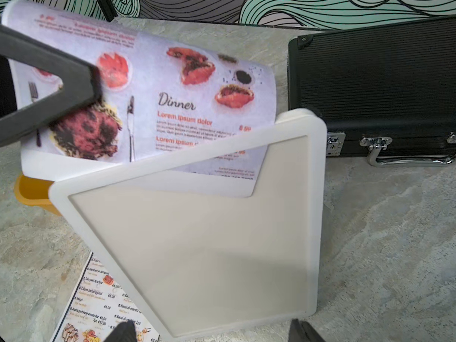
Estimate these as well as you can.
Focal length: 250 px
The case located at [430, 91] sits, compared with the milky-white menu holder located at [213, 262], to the right in the photo.
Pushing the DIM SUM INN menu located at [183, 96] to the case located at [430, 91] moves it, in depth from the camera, farther
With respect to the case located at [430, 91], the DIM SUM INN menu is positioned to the left in the frame.
